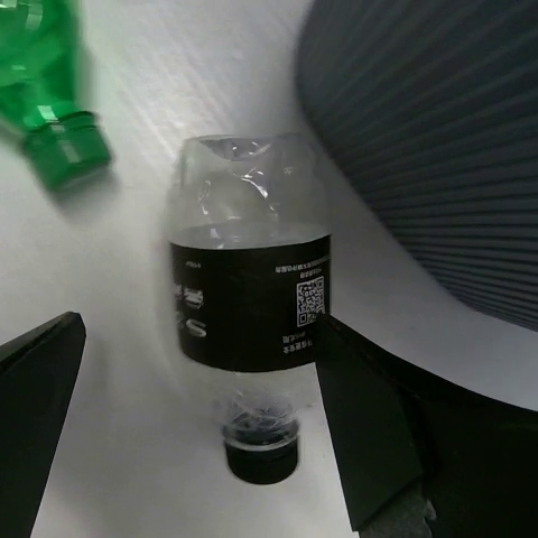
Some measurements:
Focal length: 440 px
From the camera's view, which side of the black-labelled bottle at <266, 243> faces away from the green bottle at <5, 55>, right or left, so a sideways reach there won't hit the green bottle at <5, 55>? Return JSON.
Answer: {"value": "right"}
To bring the green bottle at <5, 55> within the gripper's grasp, should the gripper travel toward the camera image's right side? Return JSON.
Answer: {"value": "no"}
